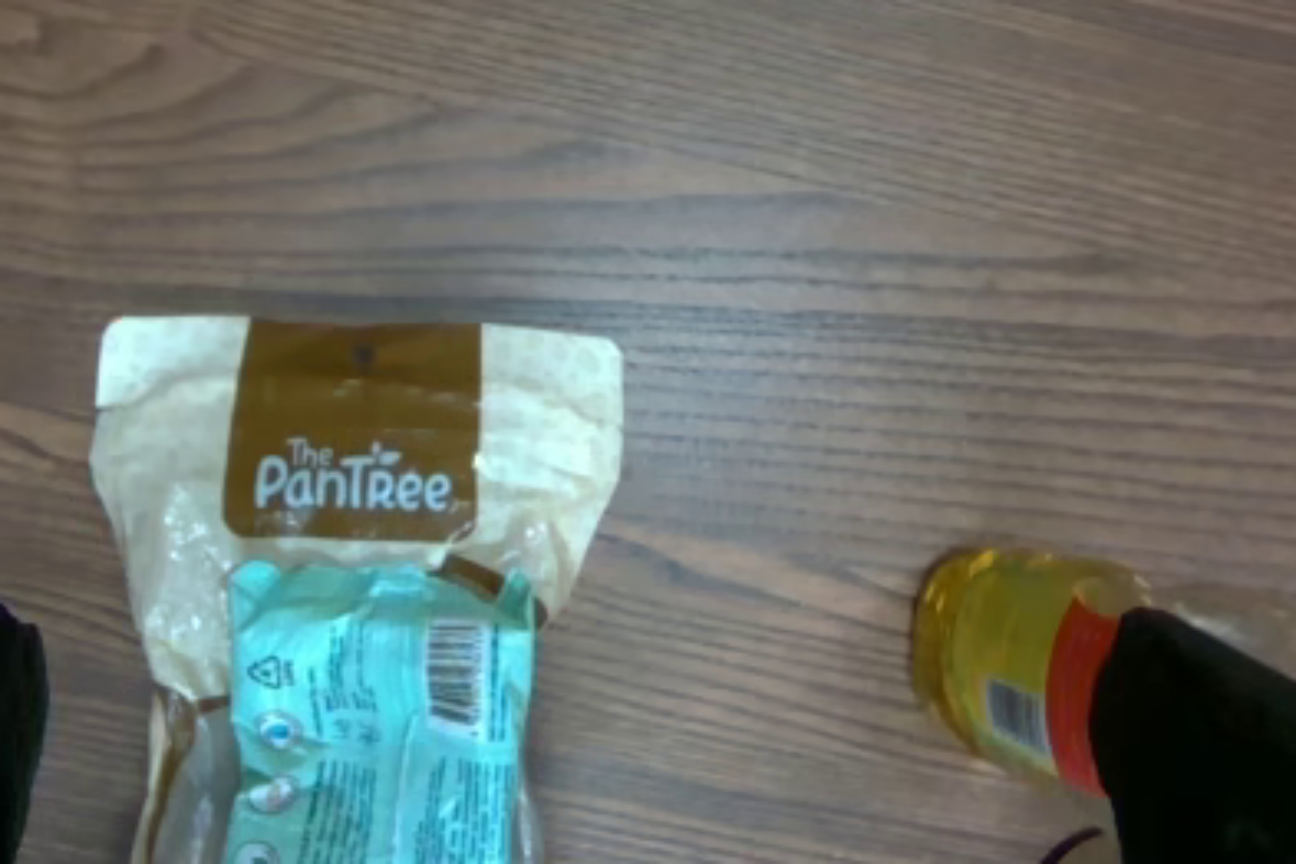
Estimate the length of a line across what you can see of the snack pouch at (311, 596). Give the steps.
Physical size ≈ 12.2 cm
Endpoints: (130, 596), (568, 596)
Apparent size = 568 − 130 = 438 px
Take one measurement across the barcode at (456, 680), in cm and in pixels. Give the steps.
Physical size ≈ 2.7 cm
Endpoints: (456, 621), (456, 733)
Apparent size = 733 − 621 = 112 px
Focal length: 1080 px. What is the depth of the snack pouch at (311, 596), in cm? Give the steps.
Distance from the camera = focal length × physical size / apparent size = 1080 × 12.2 / 438 = 30.1 cm
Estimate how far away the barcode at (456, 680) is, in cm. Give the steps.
Distance from the camera = focal length × physical size / apparent size = 1080 × 2.7 / 112 = 26.0 cm
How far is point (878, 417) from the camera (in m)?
0.35
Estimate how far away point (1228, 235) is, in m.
0.37
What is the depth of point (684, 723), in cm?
33.1
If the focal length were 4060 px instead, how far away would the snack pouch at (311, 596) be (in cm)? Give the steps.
Distance from the camera = focal length × physical size / apparent size = 4060 × 12.2 / 438 = 113.1 cm
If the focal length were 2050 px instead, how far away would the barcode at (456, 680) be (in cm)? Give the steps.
Distance from the camera = focal length × physical size / apparent size = 2050 × 2.7 / 112 = 49.4 cm
